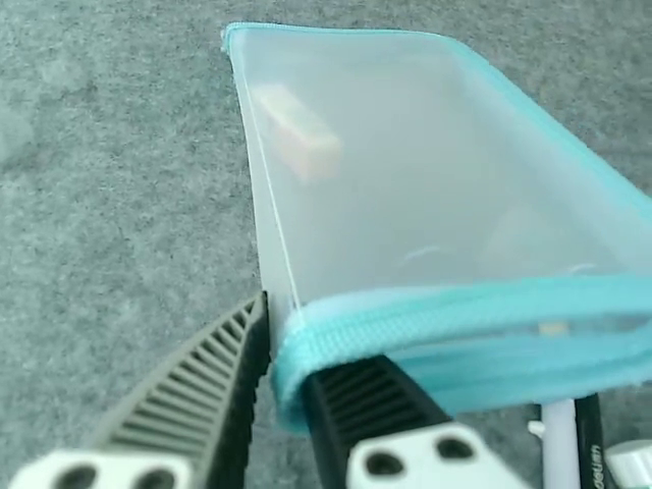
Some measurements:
Depth-wise, of pixel (477,152) and pixel (433,34), the nearer is pixel (477,152).
Pixel (54,119) sits 9 inches from the camera.
The range from the camera to pixel (404,137) is 9 inches.
